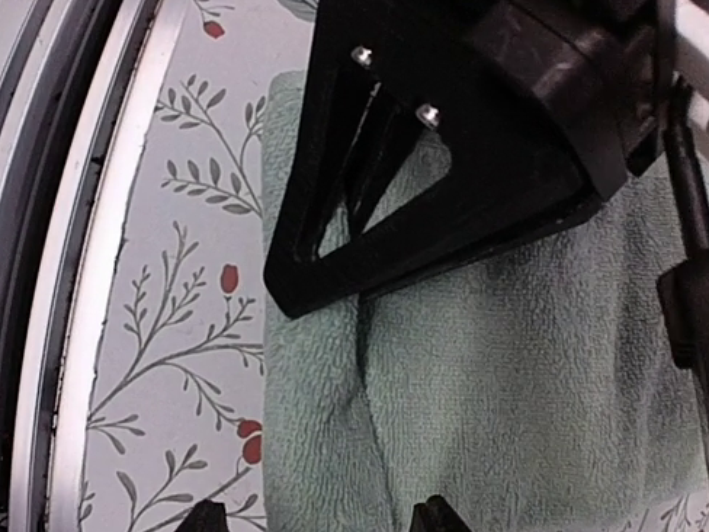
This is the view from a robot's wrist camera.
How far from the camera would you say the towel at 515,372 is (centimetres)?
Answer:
About 13.6 cm
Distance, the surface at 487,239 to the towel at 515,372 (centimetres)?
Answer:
About 4.8 cm
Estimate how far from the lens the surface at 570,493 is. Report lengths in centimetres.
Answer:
About 13.0 cm
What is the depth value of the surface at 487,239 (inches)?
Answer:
About 4.3 in
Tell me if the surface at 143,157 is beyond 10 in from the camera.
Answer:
No
